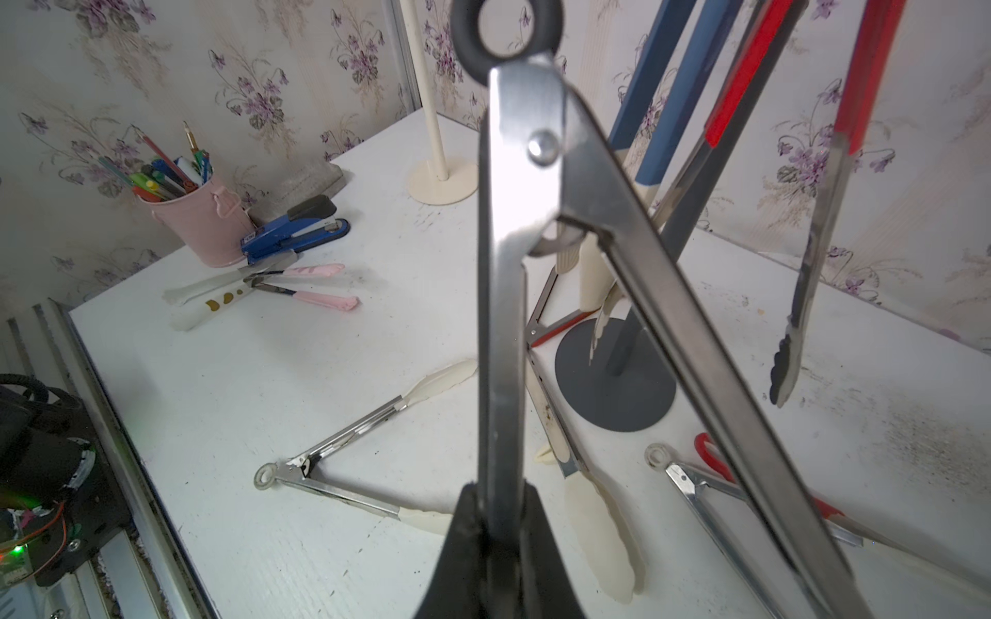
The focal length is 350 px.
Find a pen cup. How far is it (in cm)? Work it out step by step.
Position in the image: (204, 215)
Opposite edges: (180, 238), (226, 187)
Size in pixels = √((226 − 180)² + (238 − 187)²) = 69 px
Real size ≈ 9.5 cm
Distance = focal length × real size / size in pixels = 350 × 9.5 / 69 = 48.2 cm
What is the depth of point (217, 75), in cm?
55.5
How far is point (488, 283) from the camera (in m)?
0.07
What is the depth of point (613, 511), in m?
0.30
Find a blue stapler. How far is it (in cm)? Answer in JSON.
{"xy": [273, 239], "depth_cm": 53.2}
